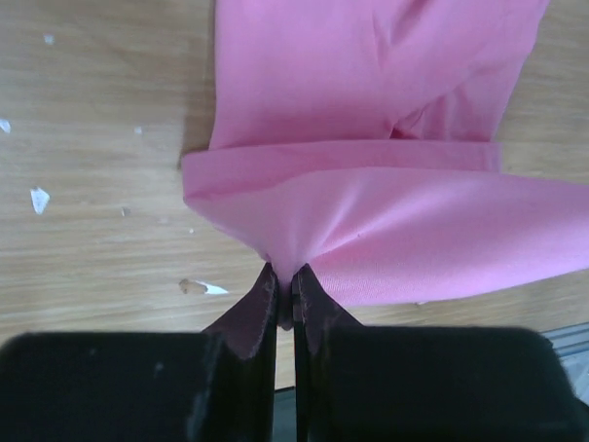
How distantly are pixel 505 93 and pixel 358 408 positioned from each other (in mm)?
326

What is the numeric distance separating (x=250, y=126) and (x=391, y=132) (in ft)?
0.344

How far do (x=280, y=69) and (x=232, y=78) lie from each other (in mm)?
29

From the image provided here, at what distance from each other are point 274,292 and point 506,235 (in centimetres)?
14.6

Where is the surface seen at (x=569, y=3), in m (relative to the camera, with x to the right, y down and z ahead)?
(0.202, -0.160, 0.276)

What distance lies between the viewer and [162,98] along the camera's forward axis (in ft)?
0.714

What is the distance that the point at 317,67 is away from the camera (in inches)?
9.15

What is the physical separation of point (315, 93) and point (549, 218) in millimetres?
151

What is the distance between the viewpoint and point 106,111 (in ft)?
0.693

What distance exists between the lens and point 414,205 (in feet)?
0.557

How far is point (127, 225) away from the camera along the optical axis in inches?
9.81

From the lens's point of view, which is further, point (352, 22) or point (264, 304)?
point (352, 22)

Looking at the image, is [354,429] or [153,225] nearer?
[354,429]

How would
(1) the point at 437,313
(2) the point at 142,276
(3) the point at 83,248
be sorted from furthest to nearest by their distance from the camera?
(1) the point at 437,313 > (2) the point at 142,276 > (3) the point at 83,248

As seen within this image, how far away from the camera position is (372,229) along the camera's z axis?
0.535 feet

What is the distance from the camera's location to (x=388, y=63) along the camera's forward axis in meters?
0.244

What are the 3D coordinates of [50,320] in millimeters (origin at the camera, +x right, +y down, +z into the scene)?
(-170, 70, 265)

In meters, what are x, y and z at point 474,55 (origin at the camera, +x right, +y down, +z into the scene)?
(0.125, -0.115, 0.260)

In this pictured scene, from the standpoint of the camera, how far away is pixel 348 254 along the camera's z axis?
16.1 centimetres

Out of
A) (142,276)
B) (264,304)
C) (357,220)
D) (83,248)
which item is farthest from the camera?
(142,276)

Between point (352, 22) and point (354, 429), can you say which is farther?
point (352, 22)

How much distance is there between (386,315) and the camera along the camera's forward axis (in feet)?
1.285

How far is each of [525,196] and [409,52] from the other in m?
0.116
